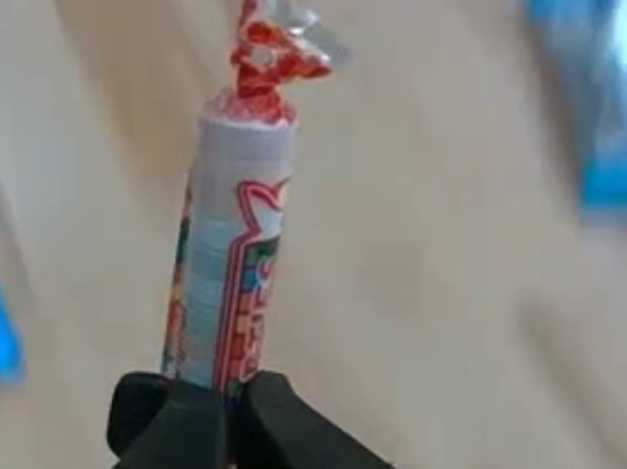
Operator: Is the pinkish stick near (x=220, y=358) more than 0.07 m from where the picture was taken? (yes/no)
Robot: yes
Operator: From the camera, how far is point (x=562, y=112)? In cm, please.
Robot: 27.2 cm
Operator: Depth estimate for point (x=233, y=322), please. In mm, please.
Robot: 99 mm
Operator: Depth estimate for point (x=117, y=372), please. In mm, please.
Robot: 217 mm
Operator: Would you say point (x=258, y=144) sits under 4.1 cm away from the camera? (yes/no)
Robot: no
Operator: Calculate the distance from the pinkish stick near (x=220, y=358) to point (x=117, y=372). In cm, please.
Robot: 13.0 cm
